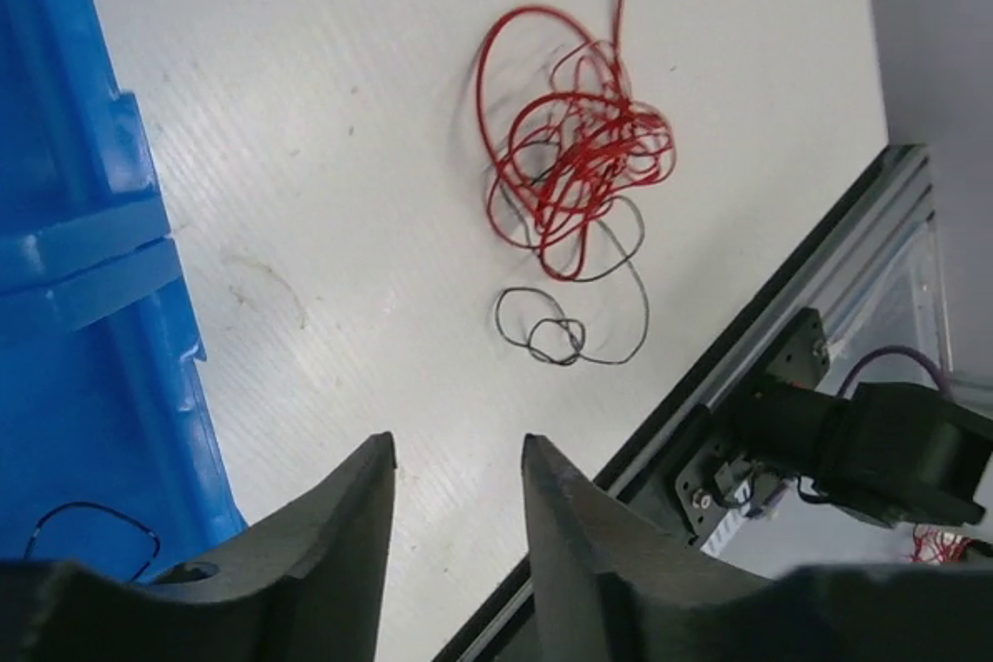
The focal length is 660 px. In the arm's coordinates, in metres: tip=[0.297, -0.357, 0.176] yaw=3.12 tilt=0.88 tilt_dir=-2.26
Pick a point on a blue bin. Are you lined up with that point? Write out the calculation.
Blue bin: pixel (72, 446)
Spot straight below the gripper: (237, 343)
Gap right in the image ≈ -0.065 m
Gap up in the image ≈ -0.031 m
Image right, in the arm's axes = (cos(yaw), sin(yaw)) = (cos(3.12), sin(3.12)) = (-1.000, 0.022)
Image up, in the arm's axes = (-sin(yaw), cos(yaw)) = (-0.022, -1.000)
Move = gap right · image right + gap up · image up = -0.065 · (-1.000, 0.022) + (-0.031) · (-0.022, -1.000) = (0.066, 0.030) m
Target = tip + move = (0.297, -0.357) + (0.066, 0.030) = (0.363, -0.327) m
Length of the move = √(0.066² + 0.030²) = 0.072 m
Lined up (within 0.02 m)? 0.072 ≥ 0.02, so no
